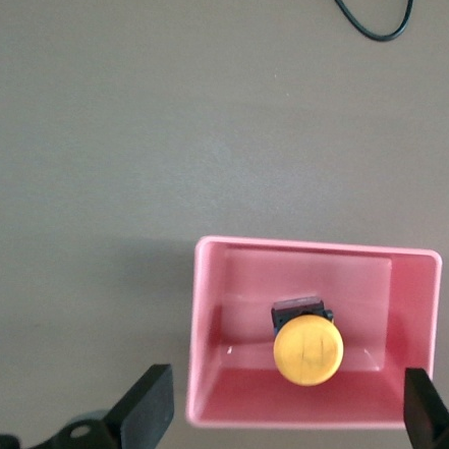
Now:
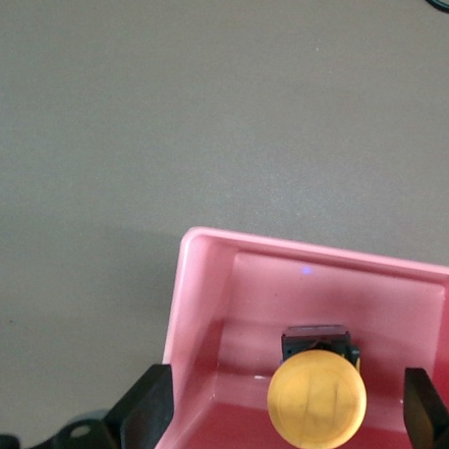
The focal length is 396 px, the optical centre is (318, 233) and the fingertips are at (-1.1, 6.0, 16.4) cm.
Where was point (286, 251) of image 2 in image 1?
[271, 246]
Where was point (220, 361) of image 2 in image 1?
[222, 336]
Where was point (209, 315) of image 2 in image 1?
[213, 301]
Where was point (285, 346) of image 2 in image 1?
[276, 317]
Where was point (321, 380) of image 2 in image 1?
[311, 335]
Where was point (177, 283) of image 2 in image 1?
[196, 280]
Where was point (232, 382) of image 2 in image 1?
[233, 351]
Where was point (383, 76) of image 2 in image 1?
[330, 96]
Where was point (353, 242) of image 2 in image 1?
[318, 231]
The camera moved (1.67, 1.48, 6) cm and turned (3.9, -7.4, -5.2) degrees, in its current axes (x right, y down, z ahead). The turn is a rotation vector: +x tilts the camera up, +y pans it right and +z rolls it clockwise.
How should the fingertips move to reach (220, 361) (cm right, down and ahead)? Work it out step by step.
Match in image 1: (222, 336)
Lens distortion: small
Without the rotation = (222, 336) rotated by (-3.9, 7.4, 5.2) degrees = (263, 356)
Shift in x = 263 - 220 = 43 px
Pixels from centre = 263 - 318 = -55 px
Depth = (focal length × move right - pixels from centre × move ahead) / shift = (396 × 1.67 - (-55) × 6) / 43 = (661.32 - (-330)) / 43 = 991.32 / 43 = 23.1 cm
Right of the camera = (x - centre x) × depth / focal length = (220 - 318) × 23.1 / 396 = -5.7 cm
Down from the camera = (y - centre y) × depth / focal length = (361 - 233) × 23.1 / 396 = 7.5 cm
From the fingertips = (right, down, depth) - fingertips = (-5.7, 7.5, 23.1) - (-1.1, 6.0, 16.4) = (-4.6, 1.5, 6.7) cm
Would the fingertips close on that exact spot? no
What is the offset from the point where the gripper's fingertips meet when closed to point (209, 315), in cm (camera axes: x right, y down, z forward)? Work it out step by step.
Match in image 1: (213, 301)
Lens distortion: small
Without the rotation = (213, 301) rotated by (-3.9, 7.4, 5.2) degrees = (258, 319)
Shift in x = 258 - 209 = 49 px
Pixels from centre = 258 - 318 = -60 px
Depth = (focal length × move right - pixels from centre × move ahead) / shift = (396 × 1.67 - (-60) × 6) / 49 = (661.32 - (-360)) / 49 = 1021.32 / 49 = 20.8 cm
Right of the camera = (x - centre x) × depth / focal length = (209 - 318) × 20.8 / 396 = -5.7 cm
Down from the camera = (y - centre y) × depth / focal length = (315 - 233) × 20.8 / 396 = 4.3 cm
From the fingertips = (right, down, depth) - fingertips = (-5.7, 4.3, 20.8) - (-1.1, 6.0, 16.4) = (-4.6, -1.7, 4.4) cm
Would the fingertips close on that exact spot? no
